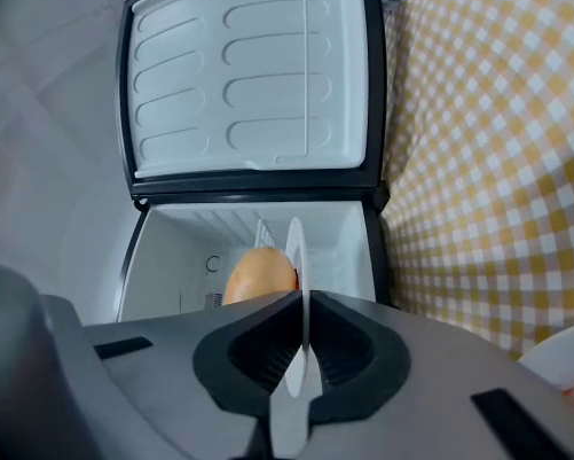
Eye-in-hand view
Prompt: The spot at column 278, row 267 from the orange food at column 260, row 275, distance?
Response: Roughly 1.5 cm

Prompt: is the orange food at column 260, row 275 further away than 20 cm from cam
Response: No

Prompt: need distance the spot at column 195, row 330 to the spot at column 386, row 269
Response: Roughly 24.7 cm

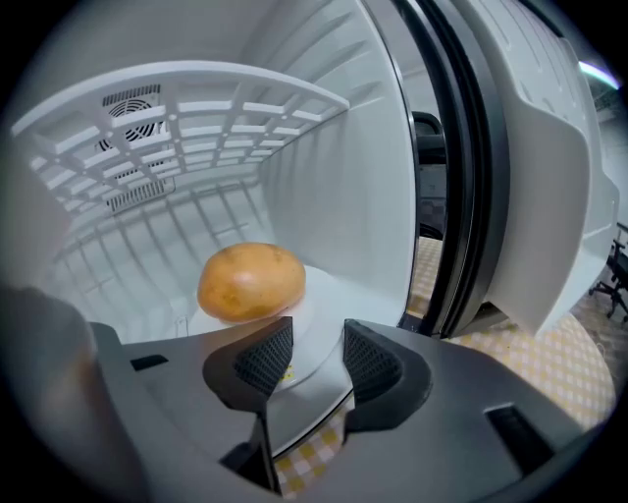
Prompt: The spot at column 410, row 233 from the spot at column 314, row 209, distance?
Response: Roughly 10.1 cm

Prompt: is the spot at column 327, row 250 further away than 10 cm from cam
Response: Yes

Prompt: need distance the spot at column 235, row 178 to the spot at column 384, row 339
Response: Roughly 23.8 cm

